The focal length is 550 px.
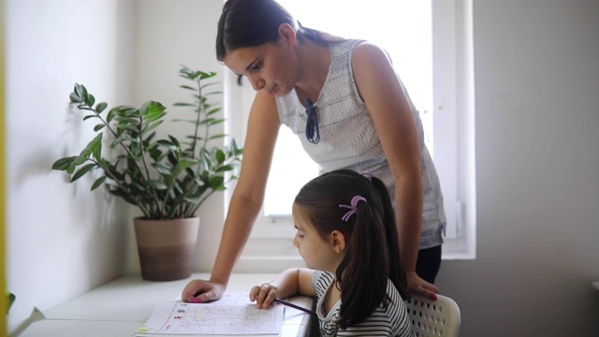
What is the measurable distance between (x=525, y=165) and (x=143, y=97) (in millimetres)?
1197

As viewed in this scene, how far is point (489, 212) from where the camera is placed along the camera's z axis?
1.64 meters

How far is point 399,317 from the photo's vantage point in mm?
1005

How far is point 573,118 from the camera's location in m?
1.63

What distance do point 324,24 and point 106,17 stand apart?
2.27 feet

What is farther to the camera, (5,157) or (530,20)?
(530,20)

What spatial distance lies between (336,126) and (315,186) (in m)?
0.20

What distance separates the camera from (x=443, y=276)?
5.37 feet

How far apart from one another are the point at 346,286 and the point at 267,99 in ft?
1.73

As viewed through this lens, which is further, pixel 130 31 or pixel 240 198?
pixel 130 31

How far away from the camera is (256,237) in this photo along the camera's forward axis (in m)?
1.83

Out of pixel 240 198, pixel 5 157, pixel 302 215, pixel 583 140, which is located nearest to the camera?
pixel 5 157

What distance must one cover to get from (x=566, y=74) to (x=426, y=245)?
0.80m

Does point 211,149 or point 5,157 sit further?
point 211,149

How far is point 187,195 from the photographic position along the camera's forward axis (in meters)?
1.57

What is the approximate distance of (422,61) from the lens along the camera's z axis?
1.81 meters

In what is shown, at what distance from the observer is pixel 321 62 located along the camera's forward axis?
47.0 inches

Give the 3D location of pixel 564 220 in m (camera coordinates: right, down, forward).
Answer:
(0.79, 0.15, 1.63)

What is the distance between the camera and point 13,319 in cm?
111

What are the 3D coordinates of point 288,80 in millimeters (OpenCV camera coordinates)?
(-22, -184, 1139)

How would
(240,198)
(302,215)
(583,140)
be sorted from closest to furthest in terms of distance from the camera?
1. (302,215)
2. (240,198)
3. (583,140)

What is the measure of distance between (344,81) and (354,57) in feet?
0.18

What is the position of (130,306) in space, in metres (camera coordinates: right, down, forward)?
(-0.39, 0.32, 1.28)
